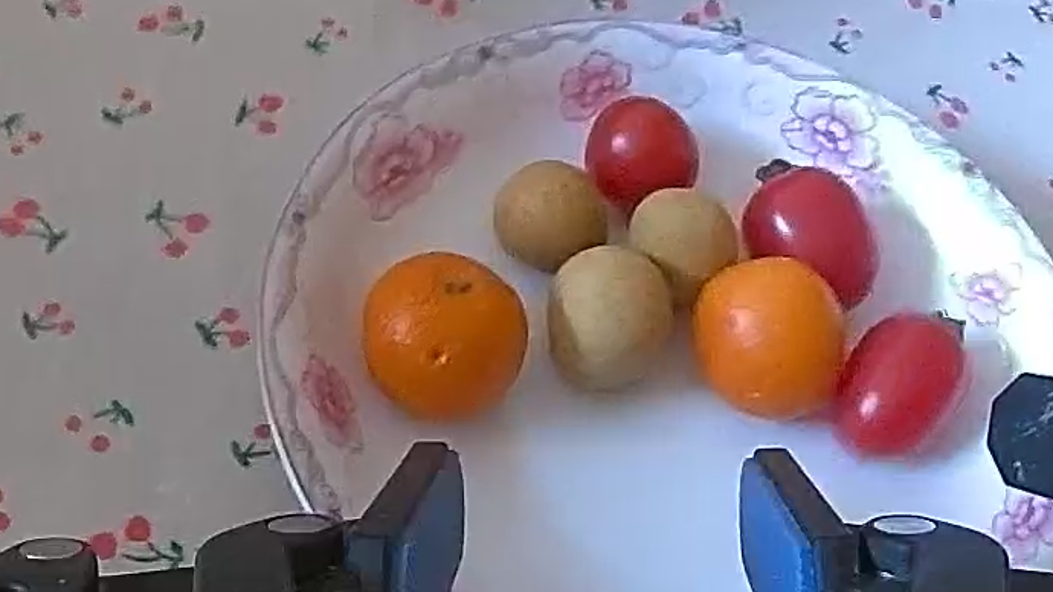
If you numbered the red fruit at (803, 215) and the small tan fruit at (608, 319) from left to right, which would get number 1: the small tan fruit at (608, 319) or the red fruit at (803, 215)?
Answer:
The small tan fruit.
To swap the small tan fruit at (608, 319) and the red fruit at (803, 215), which way should someone at the camera slide the small tan fruit at (608, 319), right or left?
Answer:
Right.
